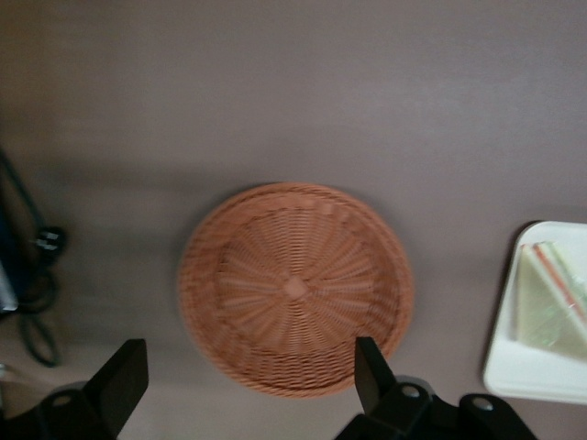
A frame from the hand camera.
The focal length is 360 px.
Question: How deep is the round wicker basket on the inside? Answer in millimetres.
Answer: 42 mm.

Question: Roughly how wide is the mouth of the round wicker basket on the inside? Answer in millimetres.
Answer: 276 mm.

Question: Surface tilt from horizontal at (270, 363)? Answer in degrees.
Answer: 46°.

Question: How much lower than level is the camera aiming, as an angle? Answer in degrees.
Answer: 75°.

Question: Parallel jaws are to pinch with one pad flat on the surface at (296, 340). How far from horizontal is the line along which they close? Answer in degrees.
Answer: 85°.

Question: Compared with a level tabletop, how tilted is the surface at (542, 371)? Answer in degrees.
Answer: 2°.

